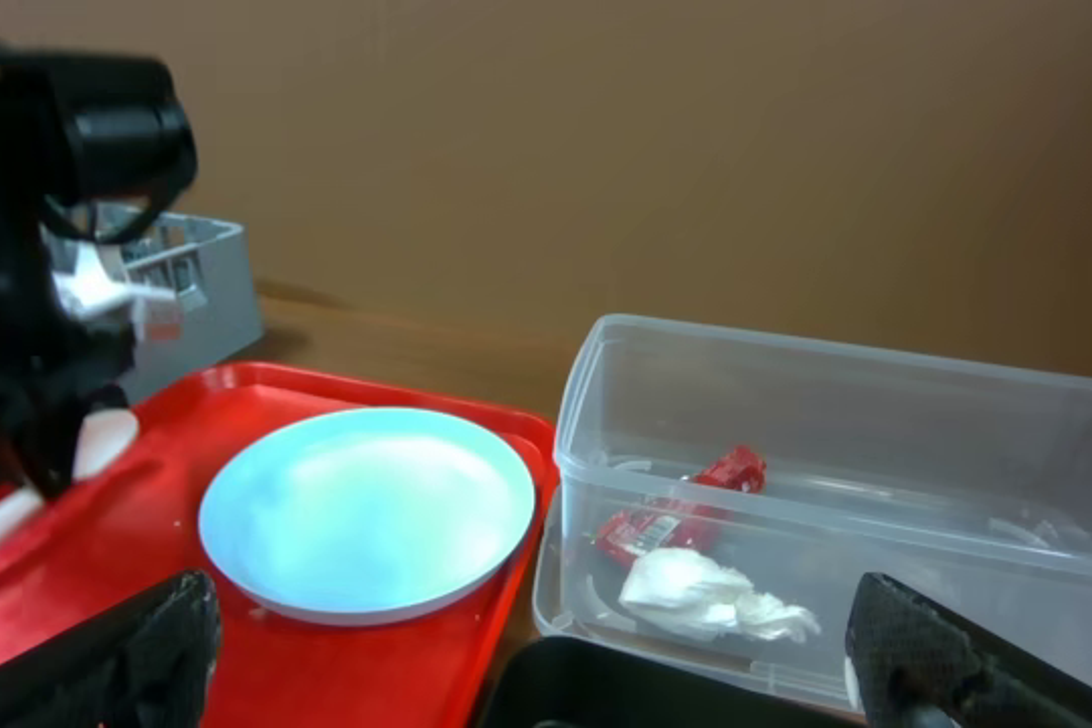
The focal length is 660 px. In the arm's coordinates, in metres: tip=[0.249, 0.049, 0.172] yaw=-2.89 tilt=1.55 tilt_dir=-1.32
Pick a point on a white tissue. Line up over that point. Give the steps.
White tissue: at (690, 595)
Going straight down, the gripper lands: below the picture
Offset right in the picture ~ 0.080 m
Offset up in the picture ~ 0.151 m
Picture right, in the arm's axes = (cos(yaw), sin(yaw)) = (cos(-2.89), sin(-2.89)) = (-0.969, -0.249)
Picture up, in the arm's axes = (-sin(yaw), cos(yaw)) = (0.249, -0.969)
Move = offset right * picture right + offset up * picture up = 0.080 * (-0.969, -0.249) + 0.151 * (0.249, -0.969) = (-0.040, -0.166) m
New position = tip + move = (0.249, 0.049) + (-0.040, -0.166) = (0.209, -0.117) m
Length of the move = sqrt((-0.040)**2 + (-0.166)**2) = 0.171 m
Lined up already (within 0.02 m)? 0.171 >= 0.02, so no
